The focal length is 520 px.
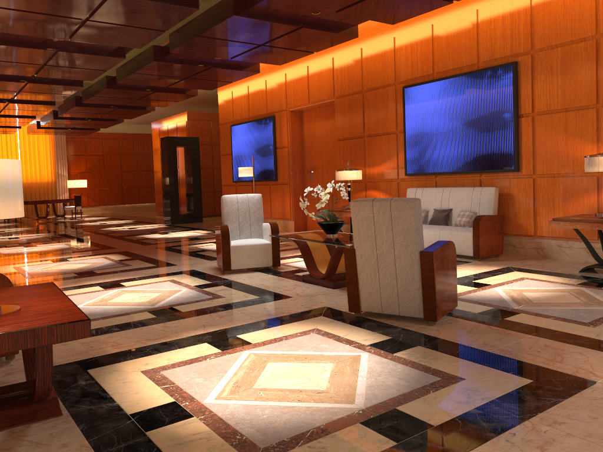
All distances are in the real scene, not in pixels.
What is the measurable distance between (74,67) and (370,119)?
537cm

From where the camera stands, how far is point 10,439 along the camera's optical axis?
2355 millimetres

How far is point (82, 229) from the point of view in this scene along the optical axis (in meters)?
14.2

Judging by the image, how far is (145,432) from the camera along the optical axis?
238 centimetres

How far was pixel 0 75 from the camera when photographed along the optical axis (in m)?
10.2

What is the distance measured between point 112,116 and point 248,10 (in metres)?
10.3

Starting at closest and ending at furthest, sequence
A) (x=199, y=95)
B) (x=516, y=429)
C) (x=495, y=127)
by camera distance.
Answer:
(x=516, y=429) < (x=495, y=127) < (x=199, y=95)

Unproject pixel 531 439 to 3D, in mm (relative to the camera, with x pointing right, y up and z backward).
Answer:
(965, -983, -2189)

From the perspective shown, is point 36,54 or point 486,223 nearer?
point 486,223

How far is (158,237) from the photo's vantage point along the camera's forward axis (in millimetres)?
11305

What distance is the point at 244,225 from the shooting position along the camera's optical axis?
6876 mm

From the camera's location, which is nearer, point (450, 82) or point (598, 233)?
point (598, 233)

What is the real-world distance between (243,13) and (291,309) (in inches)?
164

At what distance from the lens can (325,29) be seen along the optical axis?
7628 mm

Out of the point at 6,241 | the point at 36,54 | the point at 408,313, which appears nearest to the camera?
the point at 408,313

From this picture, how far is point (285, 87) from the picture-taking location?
1125 centimetres

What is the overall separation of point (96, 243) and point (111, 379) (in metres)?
7.99

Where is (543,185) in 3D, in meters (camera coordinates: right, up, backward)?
(3.11, 0.26, -6.69)

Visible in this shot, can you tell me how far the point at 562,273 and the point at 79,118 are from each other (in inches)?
594

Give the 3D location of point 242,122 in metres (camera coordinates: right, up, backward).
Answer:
(-1.45, 2.04, -12.83)

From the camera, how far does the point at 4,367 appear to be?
332 cm

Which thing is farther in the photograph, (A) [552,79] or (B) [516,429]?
(A) [552,79]

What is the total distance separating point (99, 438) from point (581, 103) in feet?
20.4
